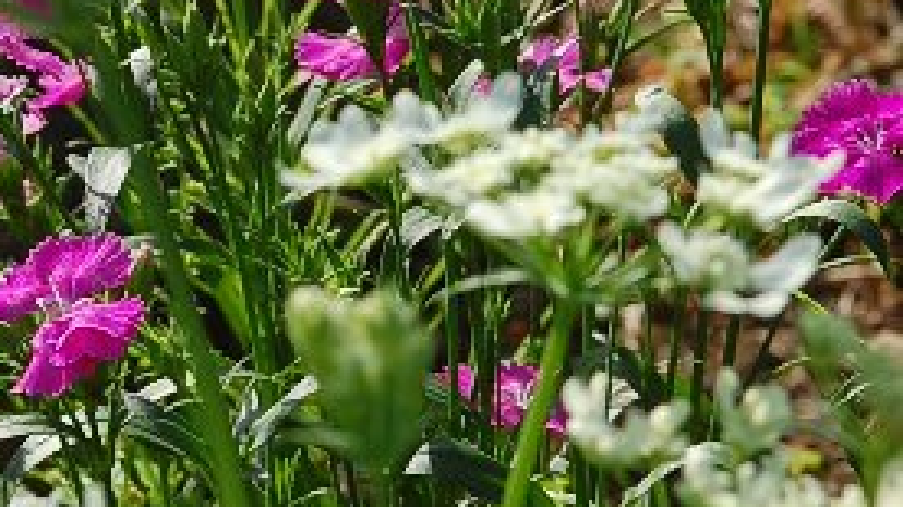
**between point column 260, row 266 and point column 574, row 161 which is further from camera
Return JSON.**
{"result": "point column 260, row 266"}

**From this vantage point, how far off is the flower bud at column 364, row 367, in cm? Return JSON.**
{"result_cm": 72.9}

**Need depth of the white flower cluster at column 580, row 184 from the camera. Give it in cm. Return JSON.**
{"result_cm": 77.2}

